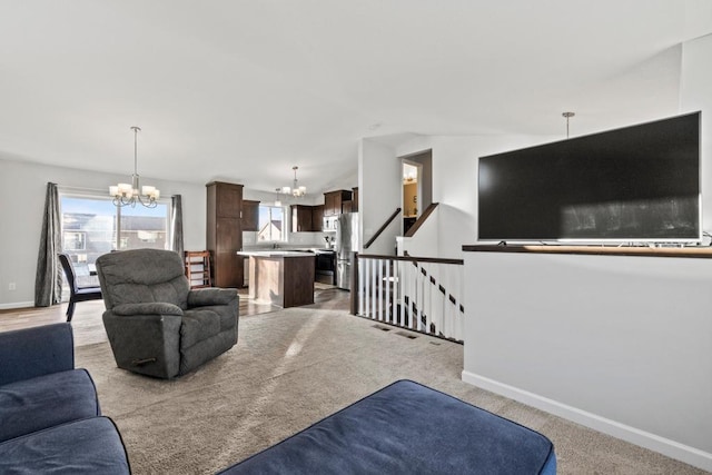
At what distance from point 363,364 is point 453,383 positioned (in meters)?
0.78

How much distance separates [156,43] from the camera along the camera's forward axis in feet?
8.97

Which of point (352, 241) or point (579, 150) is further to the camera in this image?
point (352, 241)

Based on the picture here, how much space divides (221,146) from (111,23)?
2.86 meters

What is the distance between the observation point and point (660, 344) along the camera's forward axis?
167 centimetres

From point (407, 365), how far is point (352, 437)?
6.15 feet

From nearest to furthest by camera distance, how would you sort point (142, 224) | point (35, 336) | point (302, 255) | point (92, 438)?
point (92, 438)
point (35, 336)
point (302, 255)
point (142, 224)

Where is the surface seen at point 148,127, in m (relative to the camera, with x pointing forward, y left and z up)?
(4.34, 2.78, 1.48)

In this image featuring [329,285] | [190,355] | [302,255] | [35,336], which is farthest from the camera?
[329,285]

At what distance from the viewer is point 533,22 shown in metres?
1.99

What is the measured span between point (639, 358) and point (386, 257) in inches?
109

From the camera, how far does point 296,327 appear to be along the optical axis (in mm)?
4012

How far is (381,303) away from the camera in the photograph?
14.2ft

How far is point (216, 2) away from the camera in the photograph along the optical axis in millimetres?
2197

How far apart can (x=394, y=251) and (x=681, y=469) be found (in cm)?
496

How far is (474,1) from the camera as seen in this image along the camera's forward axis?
6.26 ft

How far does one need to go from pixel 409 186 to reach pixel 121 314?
7.39 meters

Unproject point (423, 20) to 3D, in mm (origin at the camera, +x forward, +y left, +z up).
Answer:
(2143, -446, 1438)

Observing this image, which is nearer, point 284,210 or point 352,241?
point 352,241

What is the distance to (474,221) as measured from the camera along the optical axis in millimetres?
5098

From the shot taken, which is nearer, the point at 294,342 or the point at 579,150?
the point at 579,150

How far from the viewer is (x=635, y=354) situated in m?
1.75

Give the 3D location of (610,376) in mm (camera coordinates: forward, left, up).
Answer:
(1825, -1436, -785)
